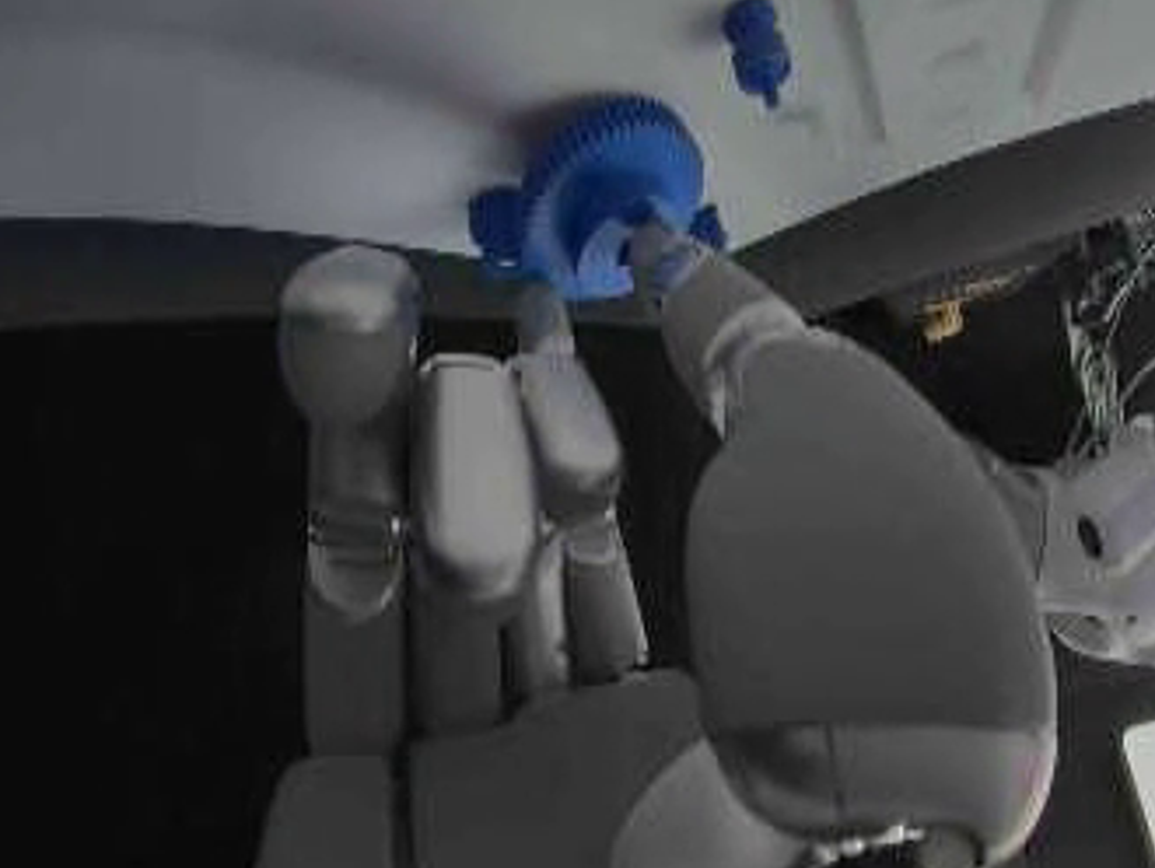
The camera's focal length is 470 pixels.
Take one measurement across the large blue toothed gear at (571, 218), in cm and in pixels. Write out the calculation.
Actual size: about 7.4 cm
Endpoints: (489, 261), (697, 153)
Size in pixels = sqrt((697 - 489)^2 + (261 - 153)^2) = 234 px
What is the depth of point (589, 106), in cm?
12.3
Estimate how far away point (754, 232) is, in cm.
25.0
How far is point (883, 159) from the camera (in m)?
0.186
